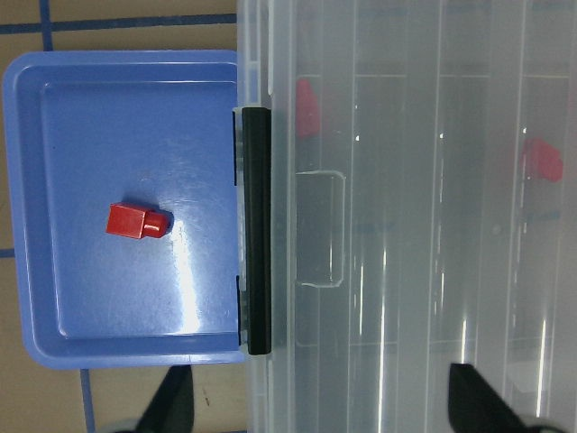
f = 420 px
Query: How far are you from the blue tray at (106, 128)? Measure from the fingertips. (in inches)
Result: 15.5
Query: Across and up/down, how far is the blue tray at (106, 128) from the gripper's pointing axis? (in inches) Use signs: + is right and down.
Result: (-8.4, -4.9)
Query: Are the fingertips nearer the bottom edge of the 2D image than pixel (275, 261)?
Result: yes
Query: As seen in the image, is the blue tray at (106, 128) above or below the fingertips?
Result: above
